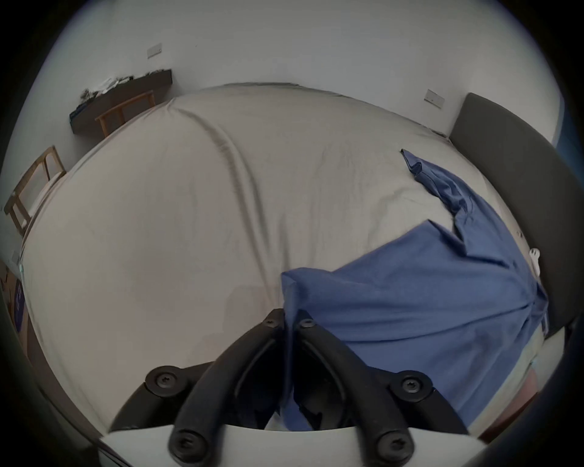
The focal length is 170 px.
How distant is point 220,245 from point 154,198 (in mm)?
123

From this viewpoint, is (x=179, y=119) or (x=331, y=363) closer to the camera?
(x=331, y=363)

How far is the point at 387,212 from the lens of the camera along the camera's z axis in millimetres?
194

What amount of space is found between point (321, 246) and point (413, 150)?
0.475 meters

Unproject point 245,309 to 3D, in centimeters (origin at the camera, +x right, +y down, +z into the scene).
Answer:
(-3.4, 5.5, 11.4)

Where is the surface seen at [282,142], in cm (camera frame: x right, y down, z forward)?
(-1.6, -15.5, 26.7)

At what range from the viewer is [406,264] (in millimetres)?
150

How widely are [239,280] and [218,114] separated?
0.448 m

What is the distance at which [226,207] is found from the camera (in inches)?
6.56

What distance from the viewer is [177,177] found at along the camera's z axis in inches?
7.53

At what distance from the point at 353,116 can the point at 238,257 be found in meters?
0.601

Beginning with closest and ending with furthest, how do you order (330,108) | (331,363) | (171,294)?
(331,363), (171,294), (330,108)

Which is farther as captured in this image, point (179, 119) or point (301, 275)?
point (179, 119)

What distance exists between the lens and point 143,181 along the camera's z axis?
184 mm

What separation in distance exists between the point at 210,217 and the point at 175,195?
66 millimetres

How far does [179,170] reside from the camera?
201 millimetres

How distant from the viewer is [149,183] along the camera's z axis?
18.1 cm

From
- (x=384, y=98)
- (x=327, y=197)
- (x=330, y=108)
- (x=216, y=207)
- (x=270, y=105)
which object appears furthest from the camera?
(x=384, y=98)

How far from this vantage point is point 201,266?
0.422 ft

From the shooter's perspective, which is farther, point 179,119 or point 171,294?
point 179,119

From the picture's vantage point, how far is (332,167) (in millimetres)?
235

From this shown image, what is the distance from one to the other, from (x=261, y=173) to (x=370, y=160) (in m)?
0.200

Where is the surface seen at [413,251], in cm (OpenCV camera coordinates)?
(13.3, 1.9, 16.0)
